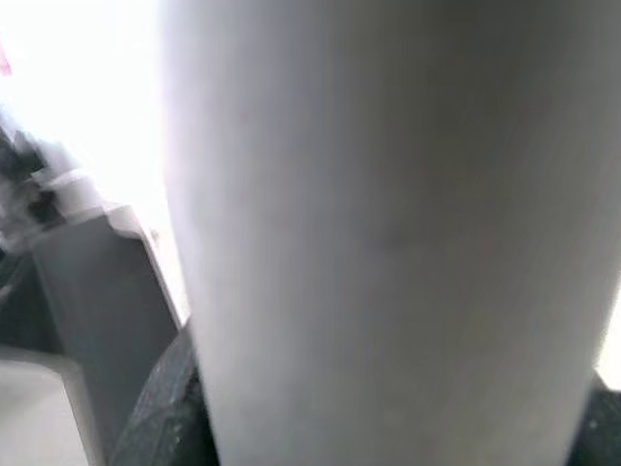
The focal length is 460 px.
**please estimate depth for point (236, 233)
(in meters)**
Around 0.047 meters

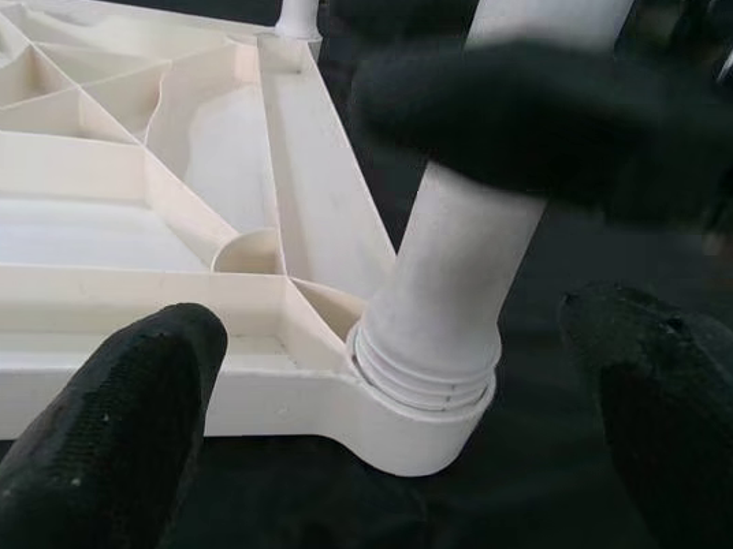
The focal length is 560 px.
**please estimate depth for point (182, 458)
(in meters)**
Around 0.078 meters

